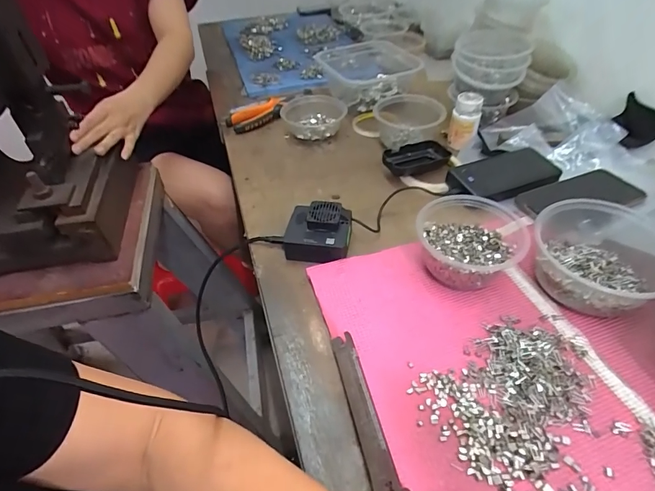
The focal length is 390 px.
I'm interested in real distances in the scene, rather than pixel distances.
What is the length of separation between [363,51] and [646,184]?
53.9 cm

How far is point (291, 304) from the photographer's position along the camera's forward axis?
44.7cm

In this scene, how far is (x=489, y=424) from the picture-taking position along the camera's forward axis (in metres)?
0.33

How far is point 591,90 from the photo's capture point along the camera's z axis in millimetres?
635

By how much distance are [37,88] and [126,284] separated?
25.7 centimetres

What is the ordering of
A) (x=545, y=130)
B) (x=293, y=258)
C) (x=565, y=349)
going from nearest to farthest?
(x=565, y=349) → (x=293, y=258) → (x=545, y=130)

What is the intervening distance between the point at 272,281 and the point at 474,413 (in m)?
0.26

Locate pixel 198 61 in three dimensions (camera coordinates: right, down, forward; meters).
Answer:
(-0.355, -0.507, 1.082)

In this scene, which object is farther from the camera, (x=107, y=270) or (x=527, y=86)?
(x=527, y=86)

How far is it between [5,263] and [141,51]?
19.52 inches

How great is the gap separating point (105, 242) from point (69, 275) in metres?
0.06

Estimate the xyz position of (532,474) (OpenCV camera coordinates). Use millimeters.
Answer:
(161, 180, 308)

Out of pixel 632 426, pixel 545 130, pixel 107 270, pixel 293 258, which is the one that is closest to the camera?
pixel 632 426

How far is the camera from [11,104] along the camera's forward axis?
0.47m

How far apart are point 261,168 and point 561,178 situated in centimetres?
45.1

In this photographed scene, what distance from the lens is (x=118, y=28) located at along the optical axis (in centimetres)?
79.0

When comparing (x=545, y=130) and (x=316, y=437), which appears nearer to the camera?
(x=316, y=437)

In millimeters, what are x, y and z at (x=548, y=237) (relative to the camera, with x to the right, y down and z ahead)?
(265, -10, 471)

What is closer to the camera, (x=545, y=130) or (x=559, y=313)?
(x=559, y=313)

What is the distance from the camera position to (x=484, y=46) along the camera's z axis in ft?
2.16

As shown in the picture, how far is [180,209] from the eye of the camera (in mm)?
822

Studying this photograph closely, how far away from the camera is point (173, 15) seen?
790 millimetres

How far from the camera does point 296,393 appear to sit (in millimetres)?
377
